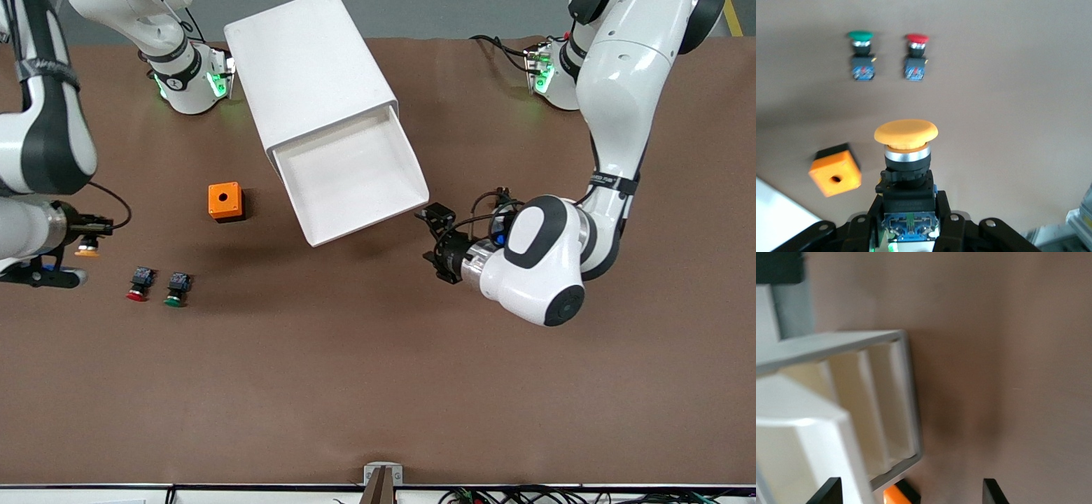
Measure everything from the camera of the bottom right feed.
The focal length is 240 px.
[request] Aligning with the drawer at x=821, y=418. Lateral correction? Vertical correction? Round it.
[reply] 10 cm to the left; 4 cm up.
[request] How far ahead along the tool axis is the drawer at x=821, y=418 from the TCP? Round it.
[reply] 7 cm.
